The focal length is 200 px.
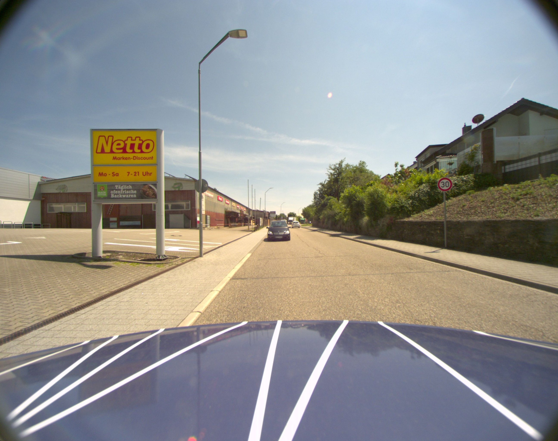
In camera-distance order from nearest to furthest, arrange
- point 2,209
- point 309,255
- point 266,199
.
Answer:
1. point 309,255
2. point 2,209
3. point 266,199

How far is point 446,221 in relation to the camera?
30.9ft

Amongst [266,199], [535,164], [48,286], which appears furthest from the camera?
[266,199]

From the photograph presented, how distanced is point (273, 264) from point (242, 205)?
52710 millimetres

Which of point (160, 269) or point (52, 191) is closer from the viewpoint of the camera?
point (160, 269)

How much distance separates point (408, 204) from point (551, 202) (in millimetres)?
5962

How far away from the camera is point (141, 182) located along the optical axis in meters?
7.01

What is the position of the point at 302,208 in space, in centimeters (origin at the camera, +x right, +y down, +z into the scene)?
(817, -511, 7089)

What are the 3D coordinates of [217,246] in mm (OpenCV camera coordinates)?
(-3896, 1481, 12170)

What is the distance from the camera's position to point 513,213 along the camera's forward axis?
7254mm

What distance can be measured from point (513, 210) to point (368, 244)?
5.67m

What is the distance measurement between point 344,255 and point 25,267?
34.9ft

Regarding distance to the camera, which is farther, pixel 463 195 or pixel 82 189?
pixel 82 189

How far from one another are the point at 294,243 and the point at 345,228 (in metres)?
10.0

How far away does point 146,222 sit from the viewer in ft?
85.5

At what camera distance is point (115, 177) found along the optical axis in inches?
276

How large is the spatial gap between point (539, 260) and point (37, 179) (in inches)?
1758

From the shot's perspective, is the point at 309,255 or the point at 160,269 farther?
the point at 309,255

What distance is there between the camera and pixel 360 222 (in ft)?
56.0

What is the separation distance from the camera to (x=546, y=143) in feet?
40.4

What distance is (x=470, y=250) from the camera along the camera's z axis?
747cm

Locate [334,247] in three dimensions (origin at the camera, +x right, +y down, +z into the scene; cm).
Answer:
(315, 145, 1140)

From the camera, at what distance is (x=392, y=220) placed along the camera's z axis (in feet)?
41.5
